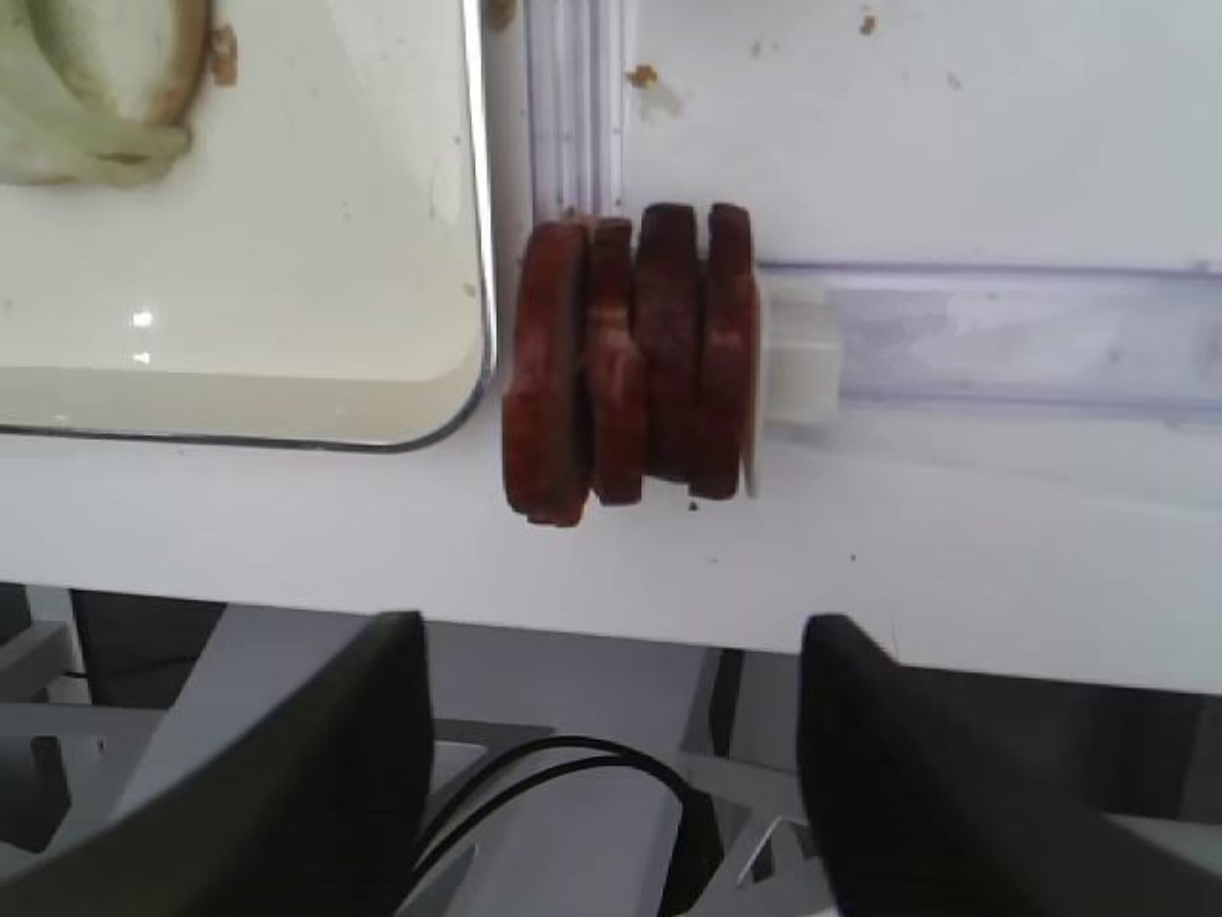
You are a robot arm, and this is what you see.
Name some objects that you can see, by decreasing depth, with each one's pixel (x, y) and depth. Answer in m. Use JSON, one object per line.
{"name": "white enamel tray", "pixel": [316, 270], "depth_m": 0.238}
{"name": "clear plastic strip", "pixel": [575, 71], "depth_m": 0.214}
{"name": "green lettuce leaf", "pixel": [46, 132], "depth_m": 0.207}
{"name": "white plastic block", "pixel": [804, 350], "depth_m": 0.180}
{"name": "dark red sausage slice", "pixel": [667, 262], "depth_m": 0.176}
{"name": "dark red sausage slice", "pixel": [615, 369], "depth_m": 0.174}
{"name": "dark red sausage slice", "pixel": [730, 344], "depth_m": 0.171}
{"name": "dark red sausage slice", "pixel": [545, 407], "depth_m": 0.165}

